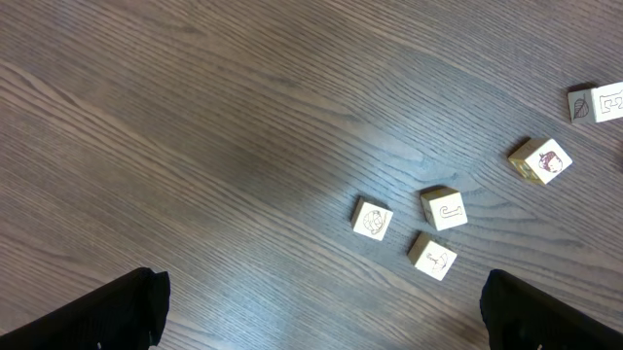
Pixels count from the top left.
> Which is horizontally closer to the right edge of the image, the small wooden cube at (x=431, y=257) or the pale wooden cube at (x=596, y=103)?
the pale wooden cube
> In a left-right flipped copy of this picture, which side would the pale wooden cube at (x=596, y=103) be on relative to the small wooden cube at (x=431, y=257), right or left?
left
